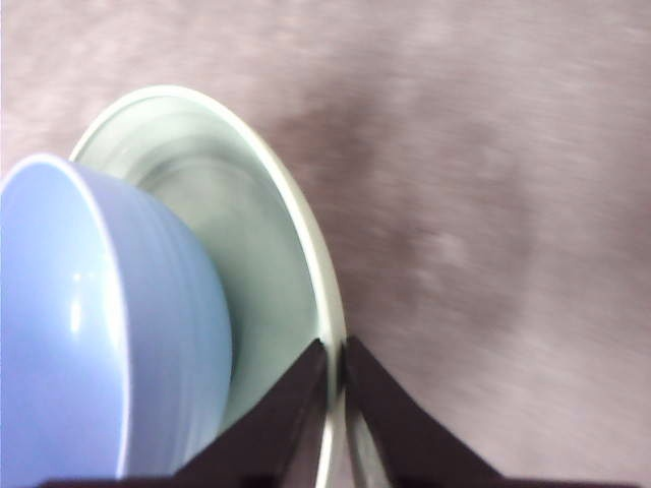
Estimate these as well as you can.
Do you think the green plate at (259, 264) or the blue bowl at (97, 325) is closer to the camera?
That would be the green plate.
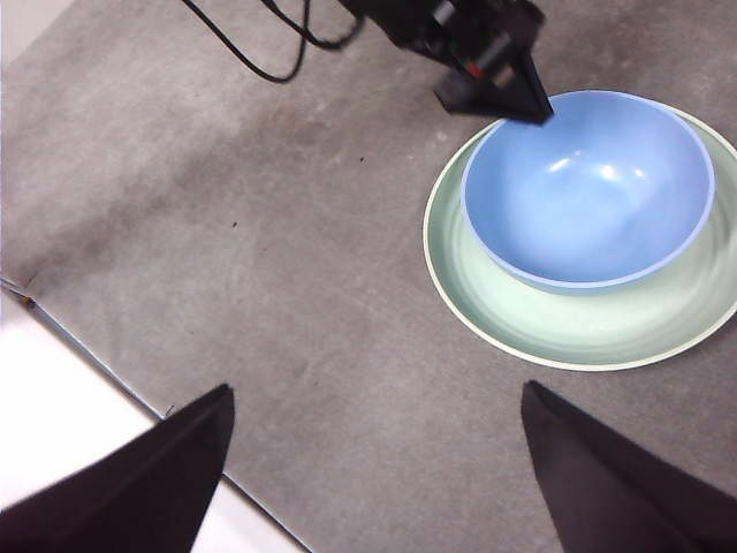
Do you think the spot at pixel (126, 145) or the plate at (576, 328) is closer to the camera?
That would be the plate at (576, 328).
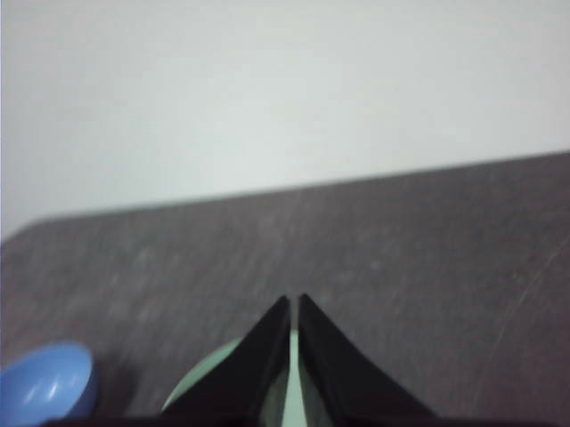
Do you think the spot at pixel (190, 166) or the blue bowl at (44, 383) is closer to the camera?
That would be the blue bowl at (44, 383).
